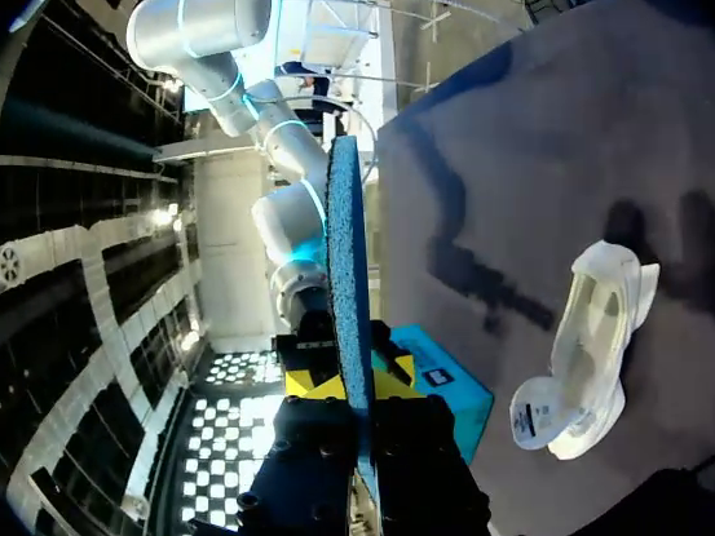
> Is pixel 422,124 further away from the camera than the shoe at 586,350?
yes
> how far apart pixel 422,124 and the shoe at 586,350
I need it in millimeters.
around 628 millimeters
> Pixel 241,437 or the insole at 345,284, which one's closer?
the insole at 345,284
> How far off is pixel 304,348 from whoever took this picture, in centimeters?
around 26.8 centimeters
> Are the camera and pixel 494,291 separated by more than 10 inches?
yes
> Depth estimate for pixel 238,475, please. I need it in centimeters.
around 456.3 centimeters
